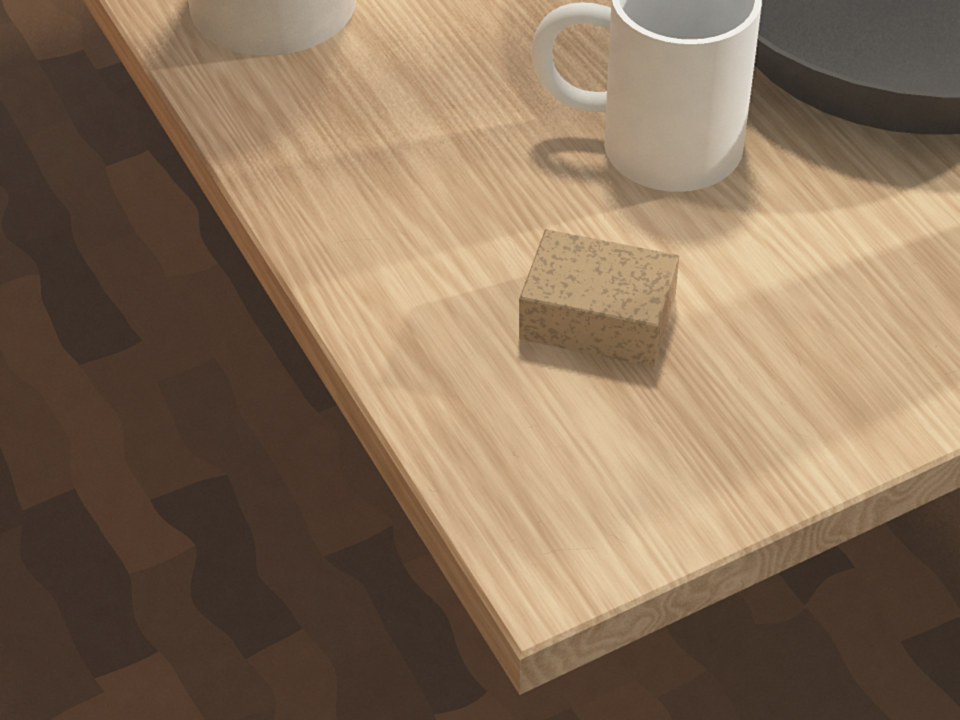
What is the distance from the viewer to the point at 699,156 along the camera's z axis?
89.9 centimetres

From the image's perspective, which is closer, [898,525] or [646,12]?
[646,12]

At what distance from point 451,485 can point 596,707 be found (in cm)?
82.7

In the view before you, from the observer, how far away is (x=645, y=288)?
835 mm

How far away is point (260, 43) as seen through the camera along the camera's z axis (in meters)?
0.978

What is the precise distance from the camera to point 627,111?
2.924ft

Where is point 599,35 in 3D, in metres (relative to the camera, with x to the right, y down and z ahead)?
(0.062, -0.168, 0.991)

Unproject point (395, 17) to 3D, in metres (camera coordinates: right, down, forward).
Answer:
(-0.044, -0.179, 1.003)

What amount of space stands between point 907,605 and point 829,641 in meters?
0.080

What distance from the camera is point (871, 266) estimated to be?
881 mm

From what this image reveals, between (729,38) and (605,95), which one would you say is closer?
(729,38)

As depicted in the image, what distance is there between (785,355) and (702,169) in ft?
0.363

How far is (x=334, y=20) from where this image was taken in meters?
0.987

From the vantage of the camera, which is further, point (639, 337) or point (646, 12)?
point (646, 12)

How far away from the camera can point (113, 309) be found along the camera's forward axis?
1.887 metres

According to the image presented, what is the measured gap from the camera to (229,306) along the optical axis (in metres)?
1.887

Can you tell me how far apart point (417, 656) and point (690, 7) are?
83.8 cm
